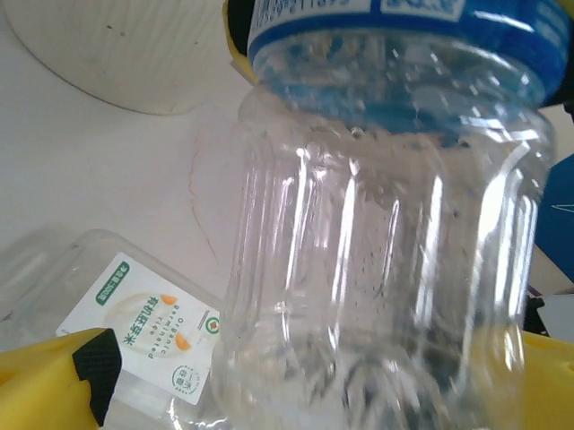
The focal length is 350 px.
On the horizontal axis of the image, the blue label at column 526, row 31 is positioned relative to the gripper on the right.
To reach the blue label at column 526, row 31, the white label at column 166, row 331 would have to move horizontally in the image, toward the right.
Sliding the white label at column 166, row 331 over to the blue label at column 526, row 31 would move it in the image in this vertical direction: up.
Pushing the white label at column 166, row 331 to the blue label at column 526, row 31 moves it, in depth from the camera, closer
